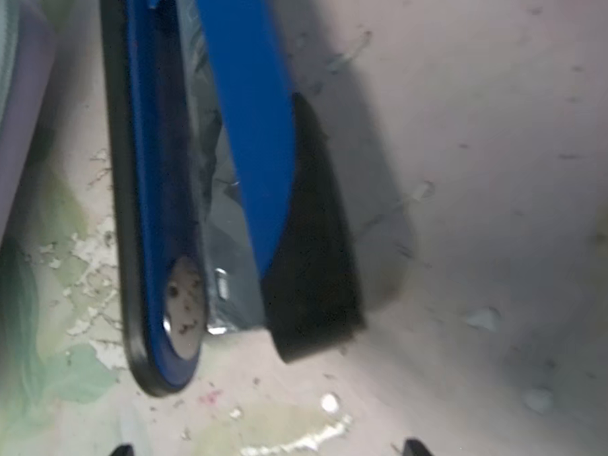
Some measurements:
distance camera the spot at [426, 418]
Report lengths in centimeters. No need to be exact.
14cm
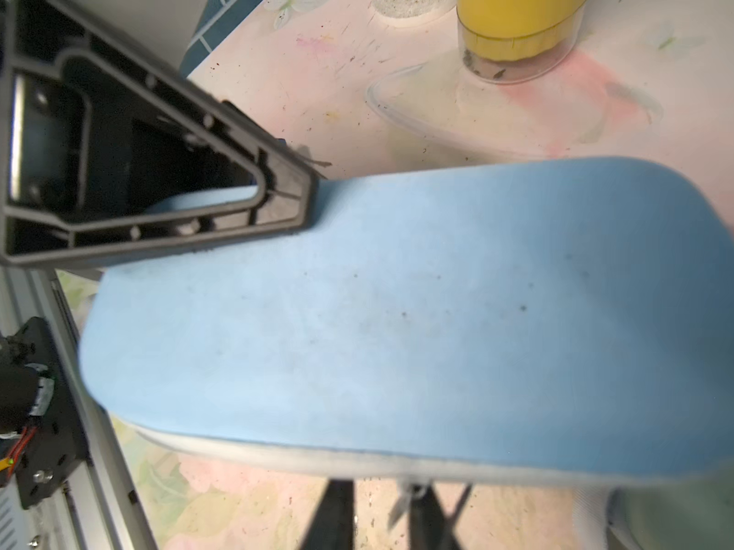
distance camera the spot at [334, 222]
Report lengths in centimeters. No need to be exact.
9cm
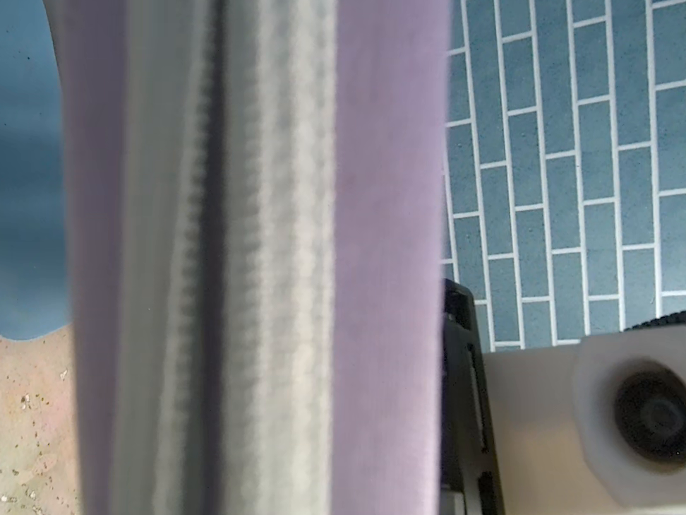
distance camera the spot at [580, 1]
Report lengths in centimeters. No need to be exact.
66cm
